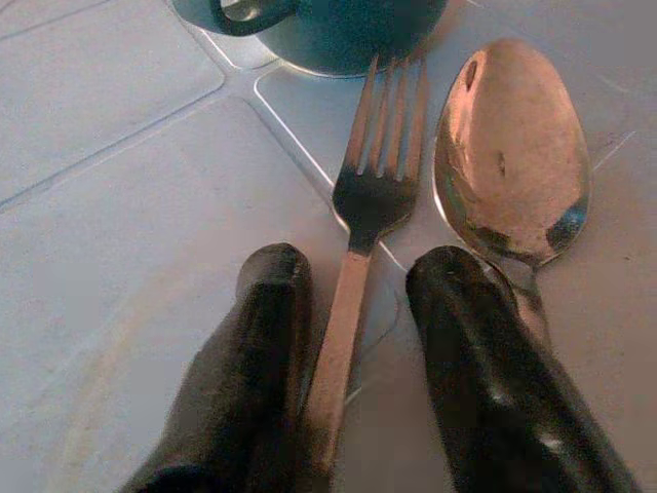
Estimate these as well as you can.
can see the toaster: No.
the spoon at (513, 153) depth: 10.7 cm.
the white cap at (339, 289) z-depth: No white cap in this image.
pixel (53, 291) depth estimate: 10.6 cm.
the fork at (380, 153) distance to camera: 12.1 cm.
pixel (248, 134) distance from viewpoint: 13.0 cm.
